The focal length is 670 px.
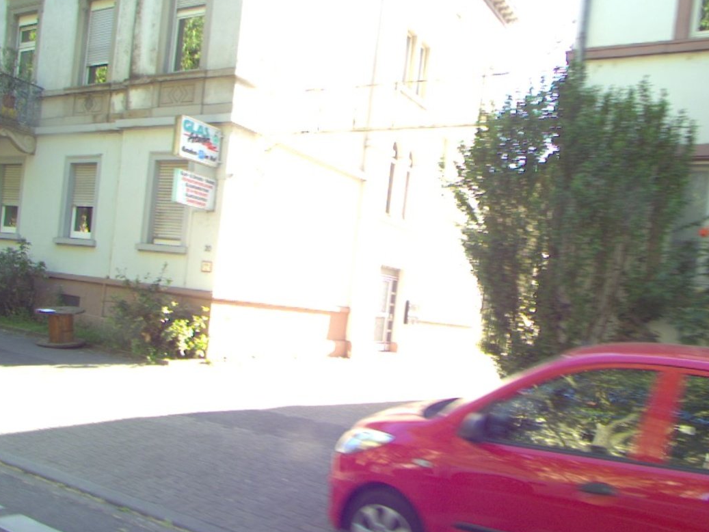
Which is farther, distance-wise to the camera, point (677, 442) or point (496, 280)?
point (496, 280)

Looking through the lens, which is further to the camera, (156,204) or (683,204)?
(156,204)

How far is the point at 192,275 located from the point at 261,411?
532 centimetres

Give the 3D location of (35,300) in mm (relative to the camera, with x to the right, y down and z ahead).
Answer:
(-7703, 821, 16291)

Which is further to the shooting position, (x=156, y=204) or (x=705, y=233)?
(x=156, y=204)

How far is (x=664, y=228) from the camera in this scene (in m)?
7.78

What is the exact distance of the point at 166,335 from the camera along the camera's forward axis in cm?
1210

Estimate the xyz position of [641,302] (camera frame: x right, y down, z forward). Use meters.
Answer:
(3.42, 0.42, 8.05)

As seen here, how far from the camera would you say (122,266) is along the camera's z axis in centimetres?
1462

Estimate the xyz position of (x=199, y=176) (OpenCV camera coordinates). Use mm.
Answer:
(-3065, -1696, 13599)

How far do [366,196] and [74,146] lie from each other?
23.1 feet

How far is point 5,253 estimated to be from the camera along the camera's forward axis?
17153 millimetres

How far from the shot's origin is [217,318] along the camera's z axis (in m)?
13.2

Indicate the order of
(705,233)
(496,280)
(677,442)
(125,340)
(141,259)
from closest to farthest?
(677,442), (705,233), (496,280), (125,340), (141,259)

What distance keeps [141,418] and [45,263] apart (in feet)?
33.1

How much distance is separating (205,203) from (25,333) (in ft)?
16.7

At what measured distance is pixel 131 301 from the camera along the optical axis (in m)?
14.3

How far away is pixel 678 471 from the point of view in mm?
3103

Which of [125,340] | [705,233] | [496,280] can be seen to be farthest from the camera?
[125,340]

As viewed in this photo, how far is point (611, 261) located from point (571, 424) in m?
3.80

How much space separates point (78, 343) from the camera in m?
13.2

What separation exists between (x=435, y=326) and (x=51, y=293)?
11.5 metres

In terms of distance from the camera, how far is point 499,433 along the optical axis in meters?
3.72
